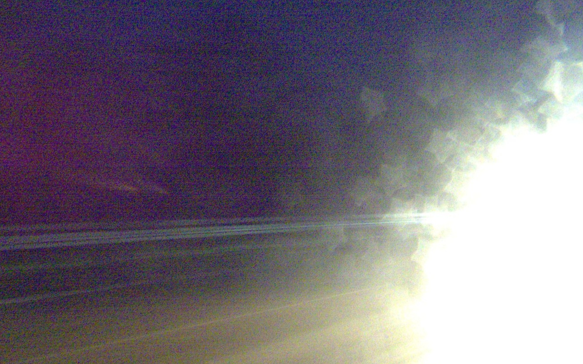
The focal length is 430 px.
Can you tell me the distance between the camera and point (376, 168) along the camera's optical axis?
34.8 meters

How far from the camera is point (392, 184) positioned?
34969 mm

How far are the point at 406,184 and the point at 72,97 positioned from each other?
2615 centimetres

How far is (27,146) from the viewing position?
14737 mm

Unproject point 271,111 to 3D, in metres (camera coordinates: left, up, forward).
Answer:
(0.87, 3.01, 19.35)

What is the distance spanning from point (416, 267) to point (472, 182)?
27586mm

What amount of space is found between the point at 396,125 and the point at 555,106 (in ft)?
59.8

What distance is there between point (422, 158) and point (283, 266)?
100 feet

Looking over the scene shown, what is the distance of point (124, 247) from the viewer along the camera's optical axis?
1255 cm

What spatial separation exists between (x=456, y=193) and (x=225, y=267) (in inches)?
1019

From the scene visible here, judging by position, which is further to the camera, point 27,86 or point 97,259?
point 27,86

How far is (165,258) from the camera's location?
1119 cm

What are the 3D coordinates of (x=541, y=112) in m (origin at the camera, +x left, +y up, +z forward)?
(-25.13, 6.68, 44.11)

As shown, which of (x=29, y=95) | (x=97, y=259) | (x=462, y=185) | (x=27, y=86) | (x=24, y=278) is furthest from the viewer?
(x=462, y=185)

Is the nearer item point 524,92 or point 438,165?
point 438,165

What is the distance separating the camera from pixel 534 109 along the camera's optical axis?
42.9 metres

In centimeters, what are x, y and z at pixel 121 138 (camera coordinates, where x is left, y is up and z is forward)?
(964, 238, 2442)

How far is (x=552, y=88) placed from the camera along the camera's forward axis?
40.7m

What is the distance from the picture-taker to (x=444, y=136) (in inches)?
1287

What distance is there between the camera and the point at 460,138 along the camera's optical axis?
3034cm

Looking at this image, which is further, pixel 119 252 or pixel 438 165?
pixel 438 165

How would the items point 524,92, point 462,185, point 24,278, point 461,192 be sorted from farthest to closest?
point 524,92 > point 461,192 > point 462,185 > point 24,278

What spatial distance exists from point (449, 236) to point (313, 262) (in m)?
9.65
